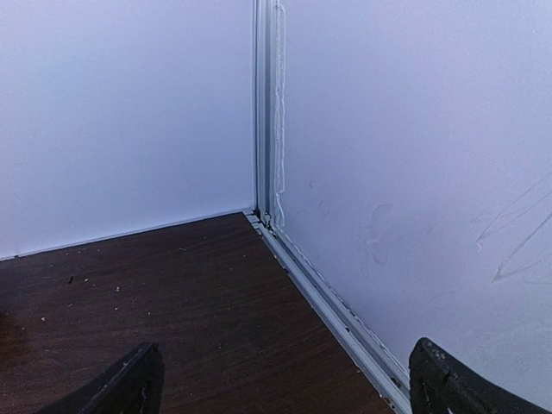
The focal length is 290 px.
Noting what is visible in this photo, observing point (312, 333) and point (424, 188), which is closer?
point (424, 188)

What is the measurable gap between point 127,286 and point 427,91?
39.6 centimetres

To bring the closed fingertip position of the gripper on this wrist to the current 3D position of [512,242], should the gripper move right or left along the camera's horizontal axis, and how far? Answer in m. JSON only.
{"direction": "right", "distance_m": 0.161}

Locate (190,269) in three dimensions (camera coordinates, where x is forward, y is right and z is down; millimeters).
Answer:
(374, -121, 86)

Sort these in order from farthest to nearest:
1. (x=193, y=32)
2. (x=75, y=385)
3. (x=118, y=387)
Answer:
(x=193, y=32) > (x=75, y=385) > (x=118, y=387)

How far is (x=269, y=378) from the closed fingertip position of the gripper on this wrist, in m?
0.182

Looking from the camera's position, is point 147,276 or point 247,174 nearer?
point 147,276

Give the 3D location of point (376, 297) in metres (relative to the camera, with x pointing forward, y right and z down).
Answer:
(0.316, 0.111, 0.107)

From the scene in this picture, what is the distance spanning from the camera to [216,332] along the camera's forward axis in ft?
0.933

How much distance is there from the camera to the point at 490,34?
140mm

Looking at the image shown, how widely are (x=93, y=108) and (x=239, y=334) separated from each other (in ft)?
1.232

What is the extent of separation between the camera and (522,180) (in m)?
0.147

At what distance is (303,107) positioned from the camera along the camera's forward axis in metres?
0.394

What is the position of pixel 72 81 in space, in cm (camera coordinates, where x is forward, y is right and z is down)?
(32.9, -30.8, -18.2)

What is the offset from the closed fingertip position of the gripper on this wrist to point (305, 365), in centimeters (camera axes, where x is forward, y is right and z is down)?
(16.0, 2.3, 9.9)

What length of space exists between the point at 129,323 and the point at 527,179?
39.0cm

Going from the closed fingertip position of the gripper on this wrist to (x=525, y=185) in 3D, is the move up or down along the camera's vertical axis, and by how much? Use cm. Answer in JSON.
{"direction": "up", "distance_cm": 6.8}

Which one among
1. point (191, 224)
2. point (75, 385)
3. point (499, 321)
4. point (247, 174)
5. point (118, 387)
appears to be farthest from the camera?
point (247, 174)

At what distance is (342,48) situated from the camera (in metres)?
0.289

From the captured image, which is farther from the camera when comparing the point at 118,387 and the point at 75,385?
the point at 75,385

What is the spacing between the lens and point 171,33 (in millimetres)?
366

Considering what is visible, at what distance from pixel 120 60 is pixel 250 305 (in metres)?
0.387

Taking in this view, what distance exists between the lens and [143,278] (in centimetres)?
35.2

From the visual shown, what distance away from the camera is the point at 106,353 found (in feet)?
0.793

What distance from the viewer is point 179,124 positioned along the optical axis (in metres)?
0.434

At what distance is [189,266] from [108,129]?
0.798ft

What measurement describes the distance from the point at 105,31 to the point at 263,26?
0.246m
